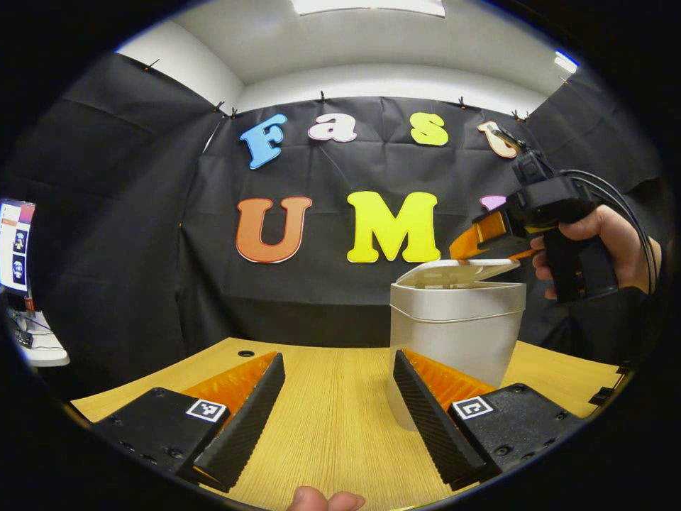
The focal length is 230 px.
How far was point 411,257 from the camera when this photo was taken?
0.755 m

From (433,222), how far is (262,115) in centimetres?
99.1

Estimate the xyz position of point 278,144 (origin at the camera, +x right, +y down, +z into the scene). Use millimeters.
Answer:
(-271, -552, 856)

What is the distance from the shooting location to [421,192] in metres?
0.786

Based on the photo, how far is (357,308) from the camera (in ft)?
2.402

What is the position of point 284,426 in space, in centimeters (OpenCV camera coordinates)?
(-9.1, 31.3, 25.8)

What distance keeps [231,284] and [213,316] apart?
0.168 m

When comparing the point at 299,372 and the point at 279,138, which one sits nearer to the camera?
the point at 299,372

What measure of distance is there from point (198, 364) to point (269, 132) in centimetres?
105.1

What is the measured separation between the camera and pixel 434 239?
29.95 inches

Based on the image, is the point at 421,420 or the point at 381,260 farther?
the point at 381,260

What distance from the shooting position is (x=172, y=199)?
0.683 meters

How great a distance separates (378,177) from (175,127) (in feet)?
2.984

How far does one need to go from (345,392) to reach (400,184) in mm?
781

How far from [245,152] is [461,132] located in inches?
39.91

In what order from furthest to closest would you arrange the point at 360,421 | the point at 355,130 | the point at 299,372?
the point at 355,130 > the point at 299,372 > the point at 360,421

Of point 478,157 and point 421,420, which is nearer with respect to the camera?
point 421,420

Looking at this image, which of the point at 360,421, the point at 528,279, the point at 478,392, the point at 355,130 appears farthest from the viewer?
the point at 355,130

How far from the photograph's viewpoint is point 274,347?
2.163ft

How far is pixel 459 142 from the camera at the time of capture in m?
0.814

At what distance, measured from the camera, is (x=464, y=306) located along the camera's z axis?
0.225m

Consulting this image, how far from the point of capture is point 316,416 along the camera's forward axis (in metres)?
0.300

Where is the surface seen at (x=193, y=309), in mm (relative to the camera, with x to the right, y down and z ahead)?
(-575, 236, 727)
